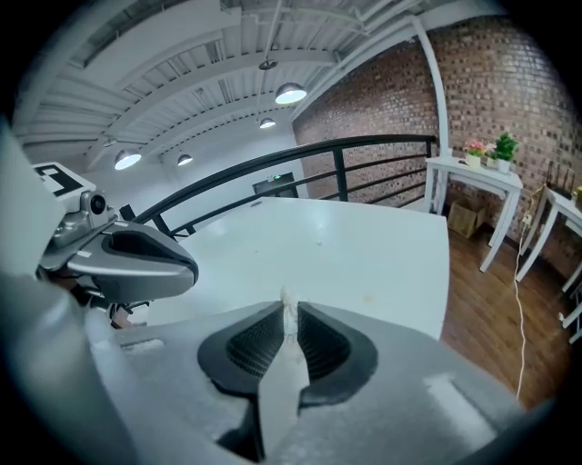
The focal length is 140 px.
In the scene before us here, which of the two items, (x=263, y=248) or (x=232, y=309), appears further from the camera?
(x=263, y=248)

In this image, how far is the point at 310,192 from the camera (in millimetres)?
6349

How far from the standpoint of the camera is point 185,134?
339.4 cm

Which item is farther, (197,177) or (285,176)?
(285,176)

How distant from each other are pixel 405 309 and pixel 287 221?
0.349 metres

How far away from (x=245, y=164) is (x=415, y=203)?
192.5 cm

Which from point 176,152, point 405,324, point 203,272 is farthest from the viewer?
point 176,152

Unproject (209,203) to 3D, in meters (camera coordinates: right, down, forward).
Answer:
(-3.384, -1.175, 5.007)

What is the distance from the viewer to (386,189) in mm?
2326

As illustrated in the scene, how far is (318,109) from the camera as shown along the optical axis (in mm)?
3037

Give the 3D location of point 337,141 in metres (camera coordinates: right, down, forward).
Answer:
(0.320, -0.661, 0.856)

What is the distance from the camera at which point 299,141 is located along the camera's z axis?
200.68 inches

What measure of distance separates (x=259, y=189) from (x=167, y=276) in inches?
243.19

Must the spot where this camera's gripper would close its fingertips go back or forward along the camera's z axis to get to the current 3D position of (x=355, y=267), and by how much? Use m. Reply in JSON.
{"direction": "forward", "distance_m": 0.096}

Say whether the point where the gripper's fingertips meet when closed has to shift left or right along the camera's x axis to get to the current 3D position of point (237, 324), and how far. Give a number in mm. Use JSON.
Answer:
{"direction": "left", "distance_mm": 26}

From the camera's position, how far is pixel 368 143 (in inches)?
36.25

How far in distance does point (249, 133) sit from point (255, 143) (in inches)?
17.82

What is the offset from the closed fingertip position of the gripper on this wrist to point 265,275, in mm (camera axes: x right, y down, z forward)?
(-42, 25, 134)

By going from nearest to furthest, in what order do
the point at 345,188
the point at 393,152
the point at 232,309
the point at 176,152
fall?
1. the point at 232,309
2. the point at 345,188
3. the point at 393,152
4. the point at 176,152

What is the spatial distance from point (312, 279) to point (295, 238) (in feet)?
0.427

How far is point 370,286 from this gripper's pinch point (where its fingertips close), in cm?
12.9

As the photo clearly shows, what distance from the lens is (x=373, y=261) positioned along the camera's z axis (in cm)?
20.1

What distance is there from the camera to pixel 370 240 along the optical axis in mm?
244

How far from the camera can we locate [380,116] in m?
1.662

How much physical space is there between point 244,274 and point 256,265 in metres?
0.031

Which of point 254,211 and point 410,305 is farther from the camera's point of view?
point 254,211

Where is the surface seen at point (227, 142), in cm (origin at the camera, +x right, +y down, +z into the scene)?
(-250.4, -348.1, 441.0)
